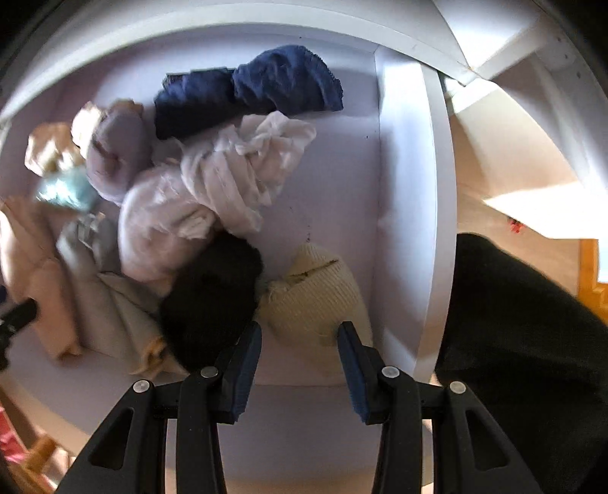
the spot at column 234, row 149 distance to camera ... 12.5 cm.
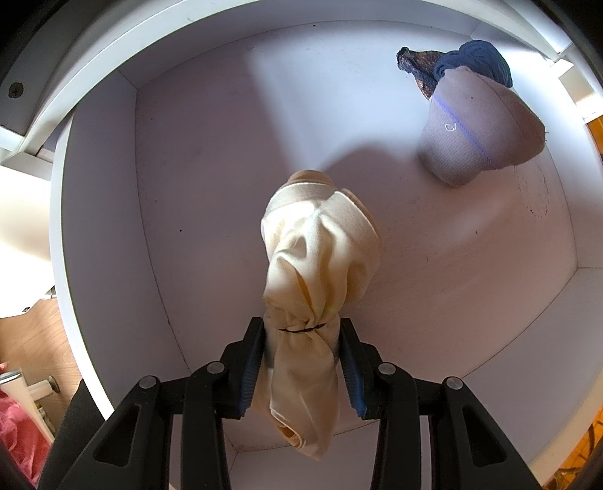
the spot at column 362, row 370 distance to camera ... 7.4 cm.
